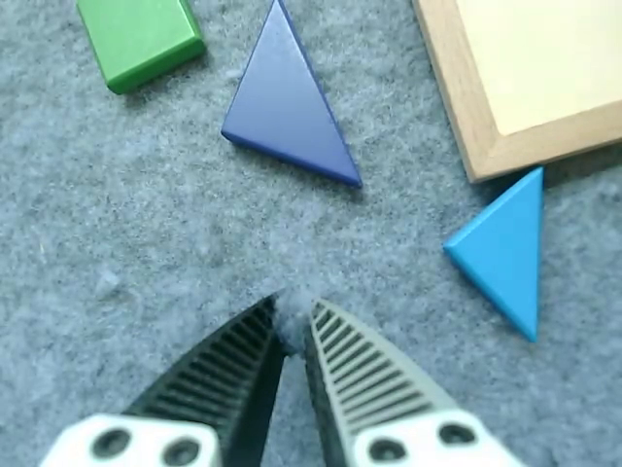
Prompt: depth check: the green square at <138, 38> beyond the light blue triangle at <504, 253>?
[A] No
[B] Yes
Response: [B]

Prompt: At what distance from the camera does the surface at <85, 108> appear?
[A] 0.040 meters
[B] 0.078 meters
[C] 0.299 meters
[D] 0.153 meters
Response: [D]

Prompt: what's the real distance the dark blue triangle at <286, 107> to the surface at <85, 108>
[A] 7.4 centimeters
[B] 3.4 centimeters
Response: [A]

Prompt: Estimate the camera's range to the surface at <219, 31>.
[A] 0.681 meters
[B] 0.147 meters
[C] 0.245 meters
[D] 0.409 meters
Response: [B]

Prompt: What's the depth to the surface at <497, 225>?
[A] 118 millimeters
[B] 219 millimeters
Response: [A]

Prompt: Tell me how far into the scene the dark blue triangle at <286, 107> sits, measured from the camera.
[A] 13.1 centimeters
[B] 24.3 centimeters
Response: [A]

